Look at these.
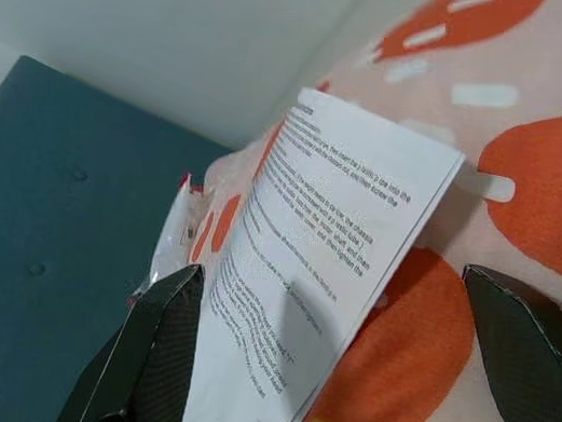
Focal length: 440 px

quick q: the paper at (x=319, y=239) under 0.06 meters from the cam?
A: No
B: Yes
A
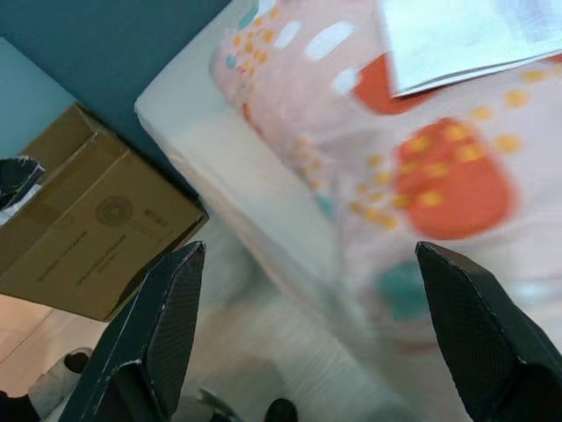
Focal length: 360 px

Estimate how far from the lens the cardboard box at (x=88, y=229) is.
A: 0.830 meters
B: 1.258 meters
A
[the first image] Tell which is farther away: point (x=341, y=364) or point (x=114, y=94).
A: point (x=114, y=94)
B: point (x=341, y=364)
A
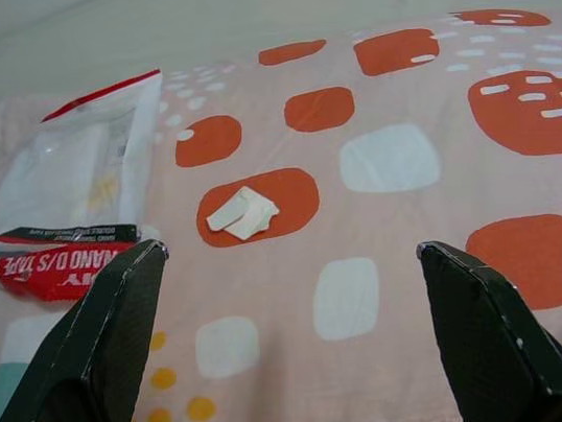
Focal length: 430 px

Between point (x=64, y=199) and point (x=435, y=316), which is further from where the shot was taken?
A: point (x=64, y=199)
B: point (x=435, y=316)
A
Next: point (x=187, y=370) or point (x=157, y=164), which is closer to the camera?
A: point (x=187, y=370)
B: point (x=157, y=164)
A
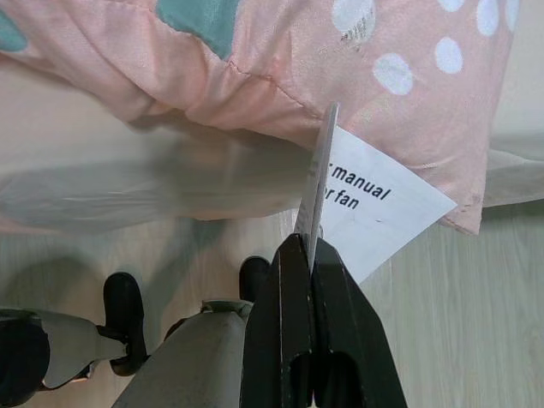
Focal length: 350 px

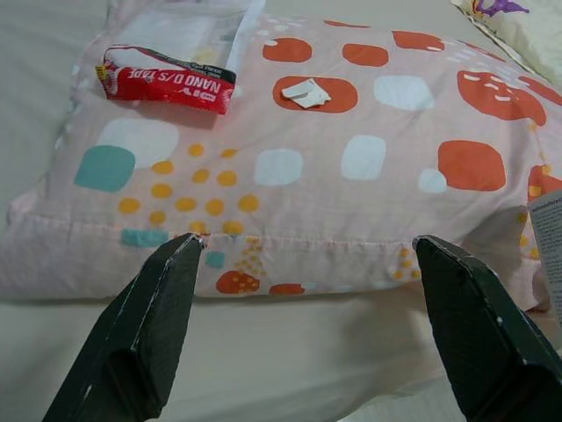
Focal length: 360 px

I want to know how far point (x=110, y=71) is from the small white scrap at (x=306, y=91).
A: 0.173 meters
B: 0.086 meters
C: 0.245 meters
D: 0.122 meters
A
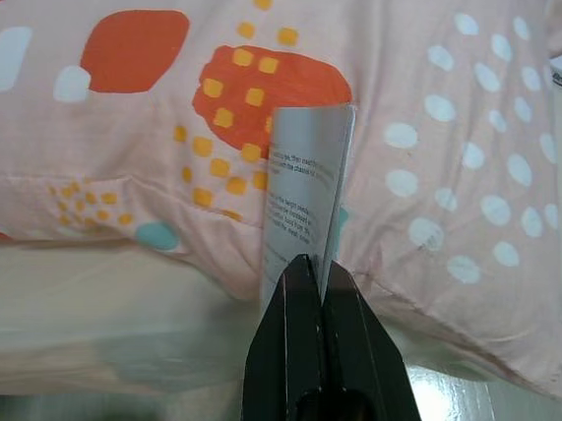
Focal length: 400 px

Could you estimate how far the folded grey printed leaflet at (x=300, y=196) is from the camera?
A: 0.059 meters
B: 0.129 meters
B
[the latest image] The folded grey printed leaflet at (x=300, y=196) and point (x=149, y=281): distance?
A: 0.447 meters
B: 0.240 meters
B
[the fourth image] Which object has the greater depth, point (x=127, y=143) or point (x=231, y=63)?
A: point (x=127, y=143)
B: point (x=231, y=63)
A
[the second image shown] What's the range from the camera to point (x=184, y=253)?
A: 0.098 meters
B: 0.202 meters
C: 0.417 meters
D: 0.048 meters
A
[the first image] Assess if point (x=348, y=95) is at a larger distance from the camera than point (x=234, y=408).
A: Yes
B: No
A
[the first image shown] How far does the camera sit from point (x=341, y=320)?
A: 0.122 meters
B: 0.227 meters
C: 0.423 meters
A
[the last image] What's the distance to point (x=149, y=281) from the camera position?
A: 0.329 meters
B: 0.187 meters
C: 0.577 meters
A
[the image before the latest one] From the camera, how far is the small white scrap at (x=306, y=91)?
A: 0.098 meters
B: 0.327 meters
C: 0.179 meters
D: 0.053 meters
B
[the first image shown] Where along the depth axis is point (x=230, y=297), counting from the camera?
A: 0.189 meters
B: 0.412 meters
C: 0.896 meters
A
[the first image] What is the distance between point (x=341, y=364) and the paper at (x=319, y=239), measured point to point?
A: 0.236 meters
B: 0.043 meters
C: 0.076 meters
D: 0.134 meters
B
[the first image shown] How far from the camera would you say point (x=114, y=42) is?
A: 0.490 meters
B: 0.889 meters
B
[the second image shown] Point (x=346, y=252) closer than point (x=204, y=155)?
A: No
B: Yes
B
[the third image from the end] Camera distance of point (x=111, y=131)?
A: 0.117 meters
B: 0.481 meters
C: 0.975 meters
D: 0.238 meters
D
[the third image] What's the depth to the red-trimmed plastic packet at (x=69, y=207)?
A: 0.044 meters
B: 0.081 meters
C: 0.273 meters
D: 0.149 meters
C
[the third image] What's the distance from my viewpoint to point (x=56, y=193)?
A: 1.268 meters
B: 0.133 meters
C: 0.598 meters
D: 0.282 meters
D
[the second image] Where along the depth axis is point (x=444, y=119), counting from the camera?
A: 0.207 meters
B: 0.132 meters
A
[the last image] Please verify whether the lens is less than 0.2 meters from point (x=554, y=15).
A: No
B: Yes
A
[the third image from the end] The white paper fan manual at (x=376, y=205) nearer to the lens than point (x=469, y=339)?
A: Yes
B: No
A
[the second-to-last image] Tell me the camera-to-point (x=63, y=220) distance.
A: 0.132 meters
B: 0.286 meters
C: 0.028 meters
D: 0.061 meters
B
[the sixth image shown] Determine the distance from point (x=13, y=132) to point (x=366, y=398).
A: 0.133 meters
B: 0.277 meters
B
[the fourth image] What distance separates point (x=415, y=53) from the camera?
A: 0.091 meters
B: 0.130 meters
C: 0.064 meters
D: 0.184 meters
B
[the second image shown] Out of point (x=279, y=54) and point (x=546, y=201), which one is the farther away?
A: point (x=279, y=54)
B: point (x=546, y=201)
A
